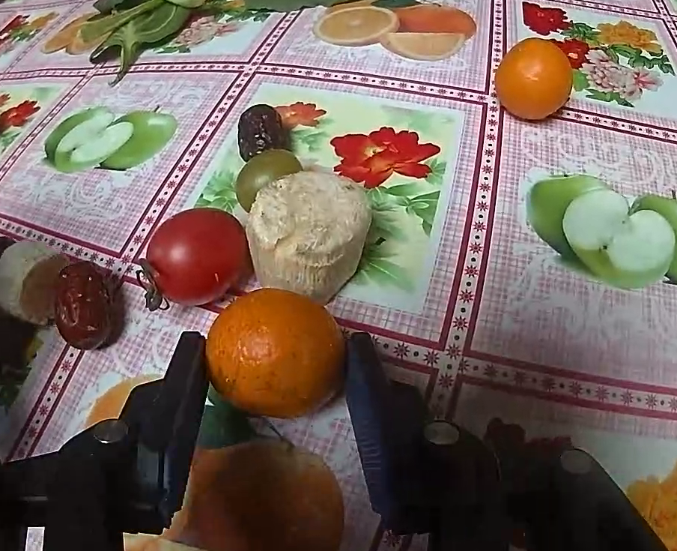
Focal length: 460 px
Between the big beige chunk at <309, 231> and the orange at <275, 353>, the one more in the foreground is the orange.
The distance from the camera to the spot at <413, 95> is 194 mm.
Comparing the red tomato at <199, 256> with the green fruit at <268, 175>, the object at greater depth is the green fruit.
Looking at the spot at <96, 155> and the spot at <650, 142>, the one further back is the spot at <96, 155>.
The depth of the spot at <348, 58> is 212 mm.
